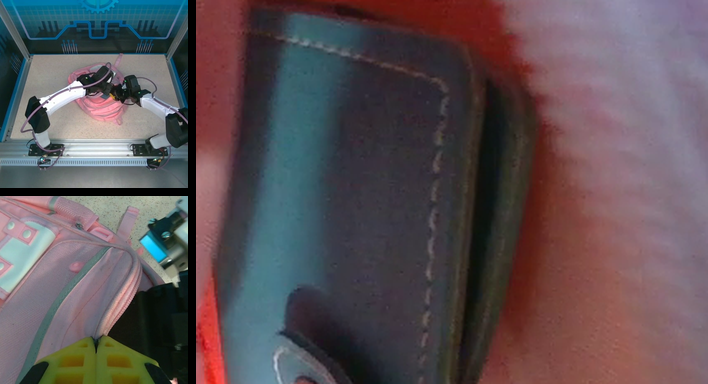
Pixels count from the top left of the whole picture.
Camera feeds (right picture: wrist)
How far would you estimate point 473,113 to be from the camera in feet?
0.219

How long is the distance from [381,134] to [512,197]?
18 millimetres

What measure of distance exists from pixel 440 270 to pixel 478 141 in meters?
0.015

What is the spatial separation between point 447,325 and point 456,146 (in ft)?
0.068

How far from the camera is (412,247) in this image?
0.246 ft

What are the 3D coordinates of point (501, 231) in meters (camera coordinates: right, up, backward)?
(0.005, -0.004, -0.070)

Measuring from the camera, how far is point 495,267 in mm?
72

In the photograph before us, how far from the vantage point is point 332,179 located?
0.276 feet

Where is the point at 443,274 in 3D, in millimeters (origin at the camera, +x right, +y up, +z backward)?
(-1, -9, -72)

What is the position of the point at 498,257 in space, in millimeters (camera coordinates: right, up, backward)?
(5, -7, -71)

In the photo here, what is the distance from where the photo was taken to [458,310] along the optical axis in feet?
0.242

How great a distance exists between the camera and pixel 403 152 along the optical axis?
0.243 ft

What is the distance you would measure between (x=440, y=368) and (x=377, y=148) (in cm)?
2.7

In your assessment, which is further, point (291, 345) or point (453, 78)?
point (291, 345)

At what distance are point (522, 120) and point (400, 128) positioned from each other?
1.5cm

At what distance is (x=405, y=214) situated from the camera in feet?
0.247

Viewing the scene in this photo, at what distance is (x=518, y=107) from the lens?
66 millimetres

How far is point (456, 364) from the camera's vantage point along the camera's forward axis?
7.6 cm

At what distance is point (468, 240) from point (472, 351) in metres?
0.014
